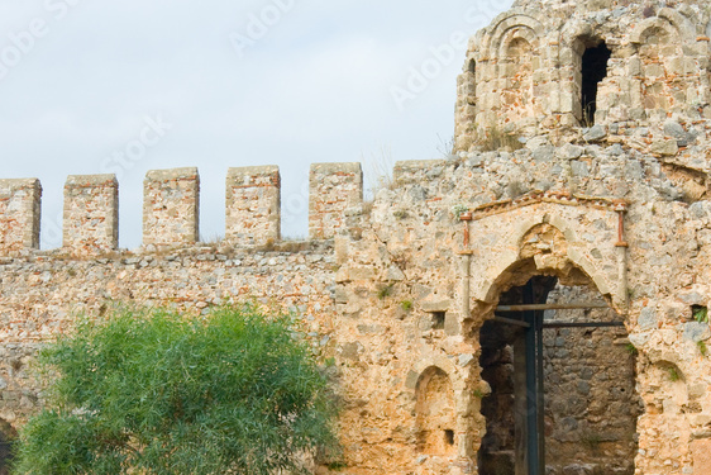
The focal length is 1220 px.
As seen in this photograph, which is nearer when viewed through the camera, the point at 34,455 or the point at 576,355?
the point at 34,455

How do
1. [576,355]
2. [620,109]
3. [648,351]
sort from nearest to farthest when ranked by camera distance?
1. [648,351]
2. [620,109]
3. [576,355]

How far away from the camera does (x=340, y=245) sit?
538 inches

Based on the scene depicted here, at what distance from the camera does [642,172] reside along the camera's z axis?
12585mm

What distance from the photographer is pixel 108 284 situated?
20948 mm

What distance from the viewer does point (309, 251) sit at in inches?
797

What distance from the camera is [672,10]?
14.8 metres

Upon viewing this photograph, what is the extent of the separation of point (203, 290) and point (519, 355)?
6.04m

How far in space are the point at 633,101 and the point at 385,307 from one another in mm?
4141

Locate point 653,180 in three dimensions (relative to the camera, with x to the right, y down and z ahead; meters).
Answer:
(3.07, -0.59, 12.55)

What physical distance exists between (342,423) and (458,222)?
2.49 metres

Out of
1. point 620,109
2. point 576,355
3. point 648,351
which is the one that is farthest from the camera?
point 576,355

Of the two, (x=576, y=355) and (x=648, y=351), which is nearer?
(x=648, y=351)

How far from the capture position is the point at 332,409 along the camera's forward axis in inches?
515

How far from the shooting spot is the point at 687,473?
11481mm

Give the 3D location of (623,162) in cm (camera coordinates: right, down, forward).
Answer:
(277, -77, 1258)

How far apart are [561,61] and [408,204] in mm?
3099

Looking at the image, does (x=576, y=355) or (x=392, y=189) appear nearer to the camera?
(x=392, y=189)

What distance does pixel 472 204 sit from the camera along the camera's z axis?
1307 centimetres

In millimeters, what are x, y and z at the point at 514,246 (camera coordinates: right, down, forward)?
(1652, 92, 12677)

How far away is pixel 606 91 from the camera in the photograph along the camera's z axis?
14.7m

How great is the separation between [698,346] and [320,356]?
4268mm

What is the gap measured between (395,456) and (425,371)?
940mm
